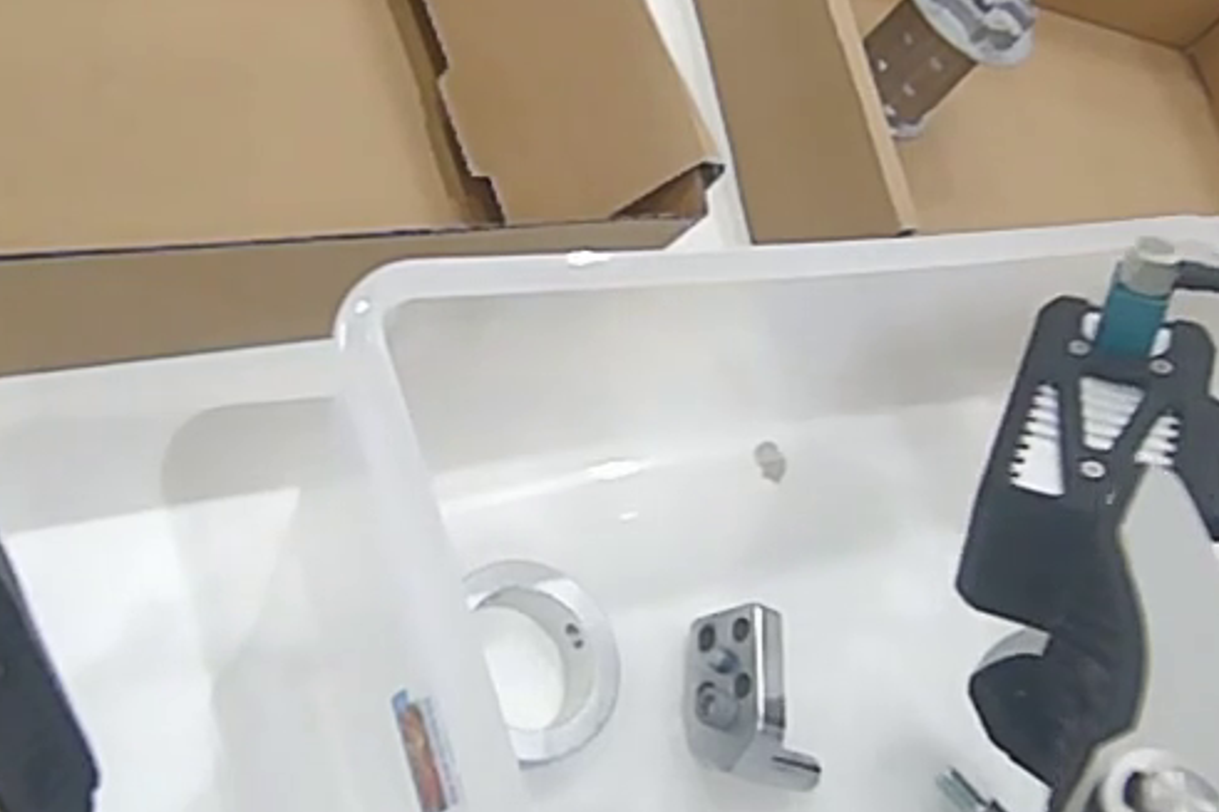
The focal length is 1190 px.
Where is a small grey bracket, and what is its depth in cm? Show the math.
Location: (736, 656)
Edges: (715, 611), (762, 783)
Size in pixels = √((762 - 715)² + (783 - 611)²) = 178 px
Real size ≈ 4.6 cm
Depth = focal length × real size / size in pixels = 1190 × 4.6 / 178 = 30.8 cm
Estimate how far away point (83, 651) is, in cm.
27.0
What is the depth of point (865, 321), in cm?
31.5
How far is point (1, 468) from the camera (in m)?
0.279
